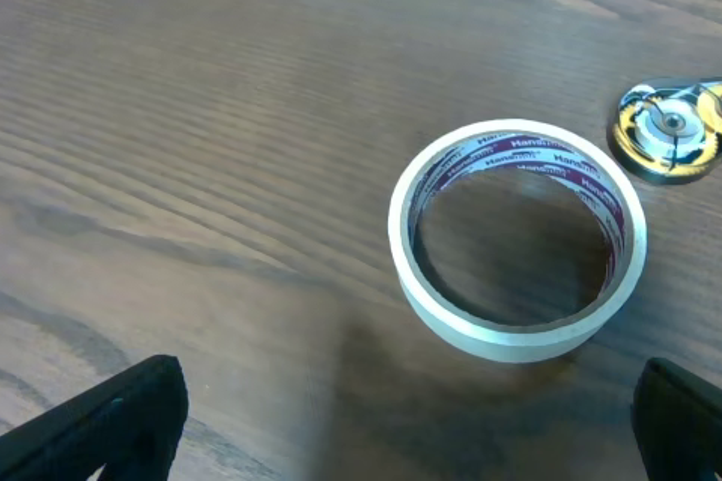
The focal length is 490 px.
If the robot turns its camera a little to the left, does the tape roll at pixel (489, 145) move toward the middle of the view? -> no
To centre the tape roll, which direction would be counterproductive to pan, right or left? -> left
